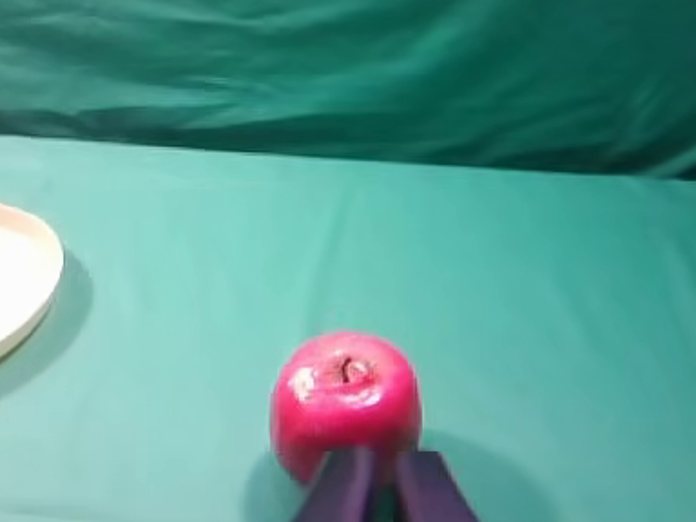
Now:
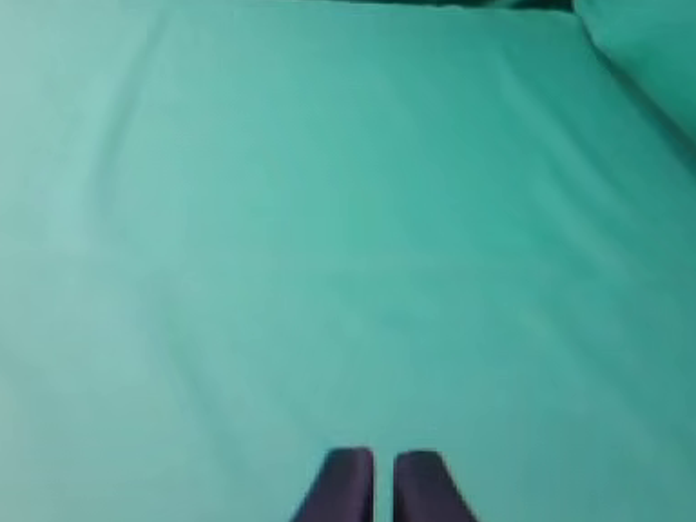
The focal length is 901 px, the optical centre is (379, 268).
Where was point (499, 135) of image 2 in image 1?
[674, 373]
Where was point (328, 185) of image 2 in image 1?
[503, 443]
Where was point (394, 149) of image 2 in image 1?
[567, 392]
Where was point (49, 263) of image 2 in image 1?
out of view
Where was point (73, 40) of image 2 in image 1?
[264, 238]
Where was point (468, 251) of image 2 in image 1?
out of view
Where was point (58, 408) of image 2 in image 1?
out of view
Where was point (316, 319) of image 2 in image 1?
out of view
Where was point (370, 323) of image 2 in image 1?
out of view
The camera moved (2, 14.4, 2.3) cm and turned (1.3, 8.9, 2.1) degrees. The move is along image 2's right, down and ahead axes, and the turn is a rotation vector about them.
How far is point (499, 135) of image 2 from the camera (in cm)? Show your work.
Same point in image 1: (674, 373)
Lens distortion: small
Corrected for the turn = (674, 373) rotated by (-1.3, -8.9, -2.1) degrees = (530, 381)
Disparity in y = 381 − 135 = 246 px
Pixels from centre = 381 − 268 = 113 px
Depth = (focal length × move down − pixels from centre × move ahead) ÷ disparity = (901 × 14.4 − 113 × 2.3) ÷ 246 = (12974.4 − 259.9) ÷ 246 = 12714.5 ÷ 246 = 51.7 cm
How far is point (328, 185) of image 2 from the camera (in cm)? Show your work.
Same point in image 1: (503, 443)
Lens distortion: small
Corrected for the turn = (503, 443) rotated by (-1.3, -8.9, -2.1) degrees = (369, 460)
Disparity in y = 460 − 185 = 275 px
Pixels from centre = 460 − 268 = 192 px
Depth = (focal length × move down − pixels from centre × move ahead) ÷ disparity = (901 × 14.4 − 192 × 2.3) ÷ 275 = (12974.4 − 441.6) ÷ 275 = 12532.8 ÷ 275 = 45.6 cm
